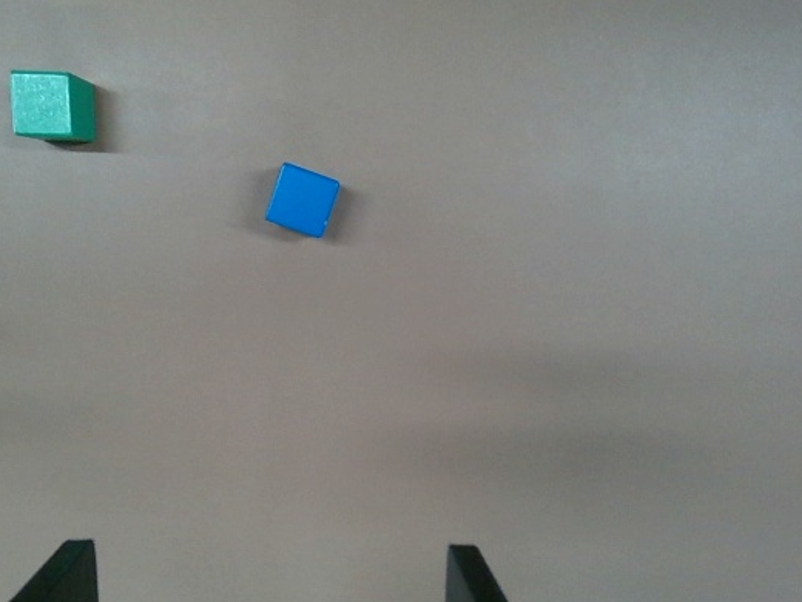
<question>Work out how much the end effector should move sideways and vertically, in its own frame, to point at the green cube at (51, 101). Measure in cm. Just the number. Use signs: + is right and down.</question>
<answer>-19.9, -21.5</answer>
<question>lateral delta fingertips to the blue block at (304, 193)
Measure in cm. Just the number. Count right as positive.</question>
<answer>0.4</answer>
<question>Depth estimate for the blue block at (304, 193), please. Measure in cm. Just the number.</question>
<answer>49.3</answer>
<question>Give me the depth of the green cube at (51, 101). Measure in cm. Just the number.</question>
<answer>47.6</answer>
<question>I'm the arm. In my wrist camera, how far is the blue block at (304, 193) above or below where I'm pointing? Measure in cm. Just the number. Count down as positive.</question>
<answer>-14.3</answer>
